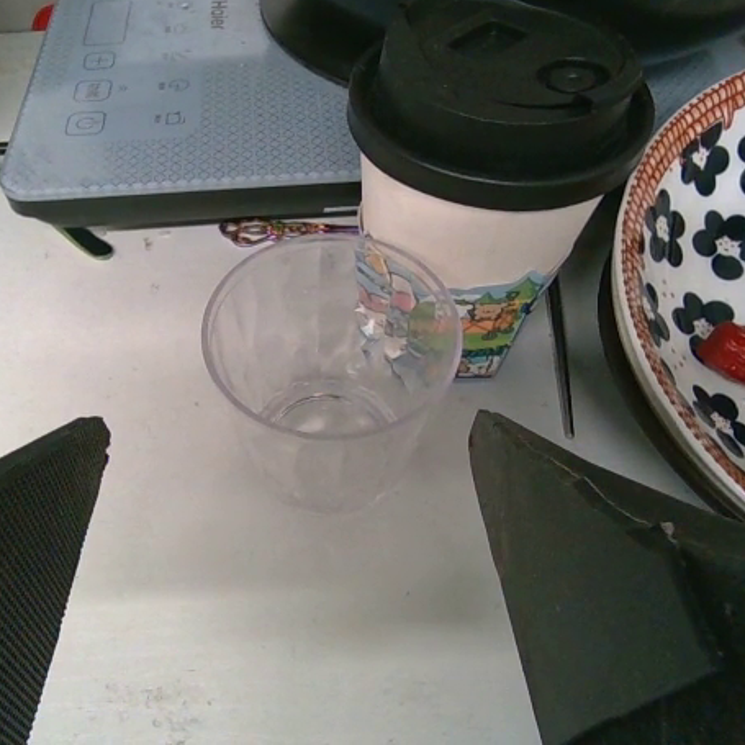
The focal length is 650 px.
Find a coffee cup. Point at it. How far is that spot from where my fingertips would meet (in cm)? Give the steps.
Where the fingertips would meet: at (263, 434), depth ~ 14.9 cm
Coffee cup: at (503, 110), depth ~ 16.3 cm
Ahead = object depth - fingertip depth = 16.3 - 14.9 = 1.4 cm
Right of the fingertips ~ 6.1 cm
Down from the fingertips ~ -8.1 cm
Total distance = sqrt(ahead**2 + right**2 + down**2) = sqrt(1.4**2 + 6.1**2 + (-8.1)**2) = 10.2 cm
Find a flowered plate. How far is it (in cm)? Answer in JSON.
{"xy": [711, 241], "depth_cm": 23.9}
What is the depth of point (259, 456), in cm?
19.7
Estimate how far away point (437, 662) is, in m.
0.20
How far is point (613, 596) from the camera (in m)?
0.08
